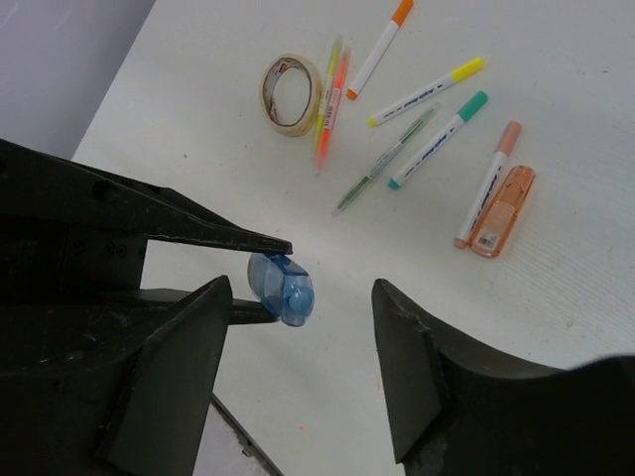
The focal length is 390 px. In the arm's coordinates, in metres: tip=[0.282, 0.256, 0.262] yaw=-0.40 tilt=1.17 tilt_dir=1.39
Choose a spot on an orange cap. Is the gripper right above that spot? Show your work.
Orange cap: at (398, 20)
Where the gripper would land: (301, 287)
Error right in the picture ≈ -0.012 m (measured in the arm's xy plane; from this camera angle, the point appears right of the landing spot)
Error up in the picture ≈ 0.316 m
Picture right, in the arm's axes = (cos(yaw), sin(yaw)) = (cos(-0.40), sin(-0.40)) = (0.921, -0.389)
Picture up, in the arm's axes = (-sin(yaw), cos(yaw)) = (0.389, 0.921)
Move = error right * picture right + error up * picture up = -0.012 * (0.921, -0.389) + 0.316 * (0.389, 0.921) = (0.112, 0.296) m
New position = tip + move = (0.282, 0.256) + (0.112, 0.296) = (0.394, 0.552) m
Length of the move = sqrt(0.112^2 + 0.296^2) = 0.316 m
Lined up (within 0.02 m)? 0.316 >= 0.02, so no
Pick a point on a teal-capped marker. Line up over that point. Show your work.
Teal-capped marker: at (472, 106)
Where the gripper would land: (301, 287)
Error right in the picture ≈ 0.054 m
Error up in the picture ≈ 0.194 m
Picture right, in the arm's axes = (cos(yaw), sin(yaw)) = (cos(-0.40), sin(-0.40)) = (0.921, -0.389)
Picture up, in the arm's axes = (-sin(yaw), cos(yaw)) = (0.389, 0.921)
Move = error right * picture right + error up * picture up = 0.054 * (0.921, -0.389) + 0.194 * (0.389, 0.921) = (0.125, 0.158) m
New position = tip + move = (0.282, 0.256) + (0.125, 0.158) = (0.407, 0.414) m
Length of the move = sqrt(0.125^2 + 0.158^2) = 0.201 m
Lined up already (within 0.02 m)? 0.201 >= 0.02, so no
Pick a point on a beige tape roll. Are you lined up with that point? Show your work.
Beige tape roll: at (283, 63)
Where the gripper would land: (301, 287)
Error right in the picture ≈ -0.156 m
Error up in the picture ≈ 0.307 m
Picture right, in the arm's axes = (cos(yaw), sin(yaw)) = (cos(-0.40), sin(-0.40)) = (0.921, -0.389)
Picture up, in the arm's axes = (-sin(yaw), cos(yaw)) = (0.389, 0.921)
Move = error right * picture right + error up * picture up = -0.156 * (0.921, -0.389) + 0.307 * (0.389, 0.921) = (-0.024, 0.343) m
New position = tip + move = (0.282, 0.256) + (-0.024, 0.343) = (0.258, 0.599) m
Length of the move = sqrt((-0.024)^2 + 0.343^2) = 0.344 m
Lined up (within 0.02 m)? 0.344 >= 0.02, so no
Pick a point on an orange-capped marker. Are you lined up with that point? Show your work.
Orange-capped marker: at (355, 89)
Where the gripper would land: (301, 287)
Error right in the picture ≈ -0.064 m (measured in the arm's xy plane; from this camera angle, the point appears right of the landing spot)
Error up in the picture ≈ 0.247 m
Picture right, in the arm's axes = (cos(yaw), sin(yaw)) = (cos(-0.40), sin(-0.40)) = (0.921, -0.389)
Picture up, in the arm's axes = (-sin(yaw), cos(yaw)) = (0.389, 0.921)
Move = error right * picture right + error up * picture up = -0.064 * (0.921, -0.389) + 0.247 * (0.389, 0.921) = (0.037, 0.252) m
New position = tip + move = (0.282, 0.256) + (0.037, 0.252) = (0.319, 0.508) m
Length of the move = sqrt(0.037^2 + 0.252^2) = 0.255 m
Lined up (within 0.02 m)? 0.255 >= 0.02, so no
